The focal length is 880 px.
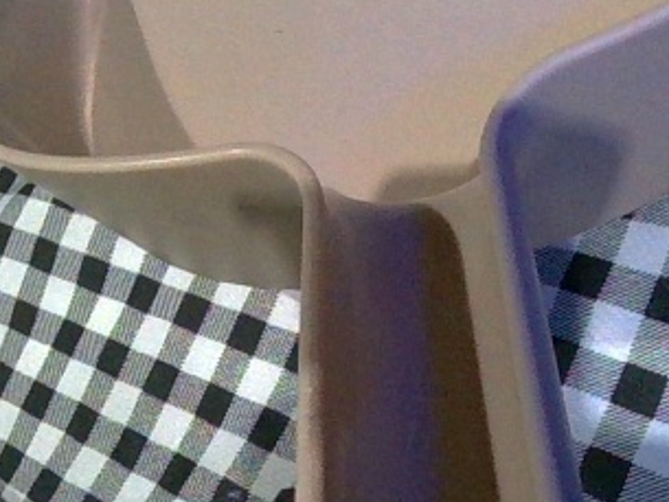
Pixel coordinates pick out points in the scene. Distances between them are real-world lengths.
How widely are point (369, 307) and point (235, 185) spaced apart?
0.03m

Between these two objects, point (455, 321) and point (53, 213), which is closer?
point (455, 321)

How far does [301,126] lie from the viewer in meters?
0.21

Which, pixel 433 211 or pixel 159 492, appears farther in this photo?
pixel 159 492

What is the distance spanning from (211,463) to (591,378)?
9.8 centimetres

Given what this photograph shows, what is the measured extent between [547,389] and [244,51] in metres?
0.16

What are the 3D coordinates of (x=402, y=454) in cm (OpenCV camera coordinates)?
(0.8, 2.3, 9.7)

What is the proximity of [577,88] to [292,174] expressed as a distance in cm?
3.9

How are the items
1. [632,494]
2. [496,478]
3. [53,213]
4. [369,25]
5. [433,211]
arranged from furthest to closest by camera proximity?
[53,213] → [369,25] → [632,494] → [433,211] → [496,478]

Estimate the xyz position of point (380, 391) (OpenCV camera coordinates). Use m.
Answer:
(0.005, 0.017, 0.102)

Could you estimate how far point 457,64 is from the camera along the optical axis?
0.20 metres

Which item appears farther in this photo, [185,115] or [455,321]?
[185,115]

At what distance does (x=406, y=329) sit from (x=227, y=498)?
0.410 feet

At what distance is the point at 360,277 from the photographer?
0.11m

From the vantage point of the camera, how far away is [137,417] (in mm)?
237

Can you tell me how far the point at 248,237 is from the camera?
150 mm

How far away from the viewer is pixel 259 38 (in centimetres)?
22.5

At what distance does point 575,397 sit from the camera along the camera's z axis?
7.20 inches

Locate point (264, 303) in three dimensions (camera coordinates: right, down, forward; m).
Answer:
(-0.018, 0.014, 0.232)

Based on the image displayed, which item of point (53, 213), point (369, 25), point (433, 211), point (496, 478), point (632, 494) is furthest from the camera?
point (53, 213)

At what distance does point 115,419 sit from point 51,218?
0.232ft

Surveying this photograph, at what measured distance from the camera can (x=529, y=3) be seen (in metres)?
0.20

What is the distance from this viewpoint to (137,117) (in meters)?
0.23
